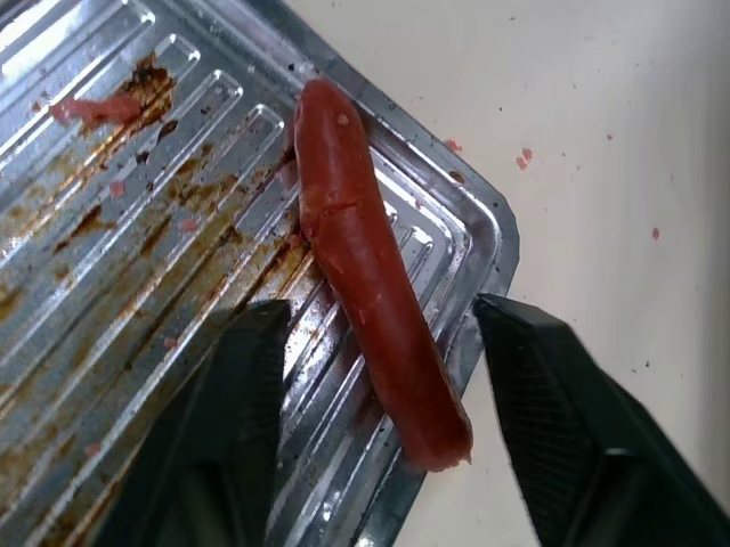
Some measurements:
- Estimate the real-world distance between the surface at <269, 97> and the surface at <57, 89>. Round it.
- around 5 cm
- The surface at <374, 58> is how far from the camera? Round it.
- around 13 cm
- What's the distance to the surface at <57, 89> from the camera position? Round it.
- around 10 cm
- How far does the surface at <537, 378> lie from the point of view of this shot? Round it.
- around 7 cm
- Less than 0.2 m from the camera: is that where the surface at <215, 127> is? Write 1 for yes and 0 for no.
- 1
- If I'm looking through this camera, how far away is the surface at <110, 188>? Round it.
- around 10 cm
